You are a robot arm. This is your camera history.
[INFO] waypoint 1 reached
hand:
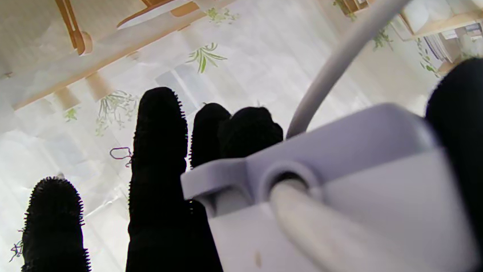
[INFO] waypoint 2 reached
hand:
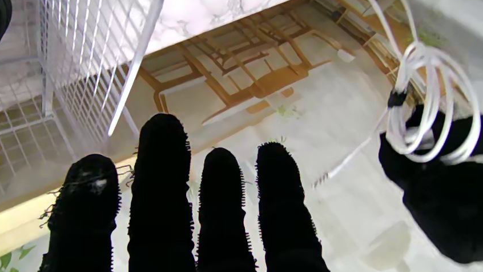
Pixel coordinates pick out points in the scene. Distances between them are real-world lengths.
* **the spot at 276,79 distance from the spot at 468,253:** 0.68 m.
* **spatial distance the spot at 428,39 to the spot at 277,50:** 0.55 m.
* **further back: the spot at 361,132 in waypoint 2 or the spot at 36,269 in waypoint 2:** The spot at 361,132 in waypoint 2.
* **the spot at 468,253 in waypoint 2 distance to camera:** 0.18 m.
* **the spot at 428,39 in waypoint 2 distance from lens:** 1.03 m.
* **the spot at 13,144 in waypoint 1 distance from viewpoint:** 0.50 m.
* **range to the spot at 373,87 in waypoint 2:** 0.87 m.
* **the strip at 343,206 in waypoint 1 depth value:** 0.06 m.
